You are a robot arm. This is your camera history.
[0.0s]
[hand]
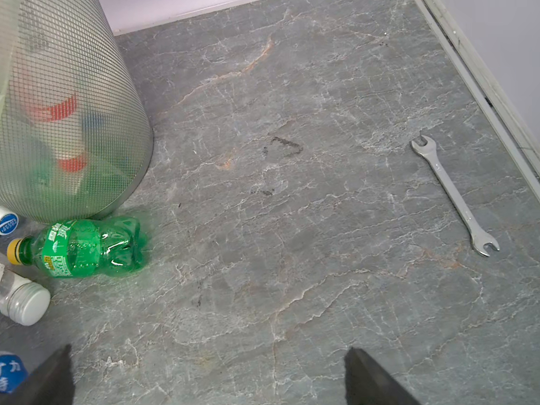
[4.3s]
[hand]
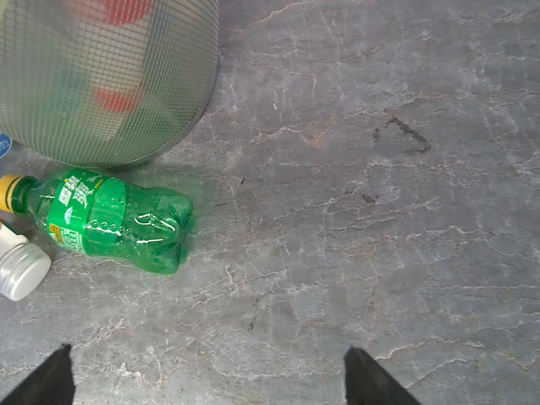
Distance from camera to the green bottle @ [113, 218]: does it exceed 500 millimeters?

no

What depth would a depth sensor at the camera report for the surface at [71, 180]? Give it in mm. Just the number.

211

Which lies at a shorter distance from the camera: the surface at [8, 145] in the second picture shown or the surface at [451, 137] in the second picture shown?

surface at [8, 145] in the second picture shown

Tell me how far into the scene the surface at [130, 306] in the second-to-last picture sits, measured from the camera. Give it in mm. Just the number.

330

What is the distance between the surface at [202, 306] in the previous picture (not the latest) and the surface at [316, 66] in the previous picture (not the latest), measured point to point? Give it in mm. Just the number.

348

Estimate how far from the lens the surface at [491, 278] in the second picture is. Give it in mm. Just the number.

298

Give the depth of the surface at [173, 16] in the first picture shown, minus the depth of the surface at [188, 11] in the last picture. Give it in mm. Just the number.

359

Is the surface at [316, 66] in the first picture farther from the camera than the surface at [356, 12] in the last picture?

yes

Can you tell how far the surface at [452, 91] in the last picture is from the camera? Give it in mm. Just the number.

330

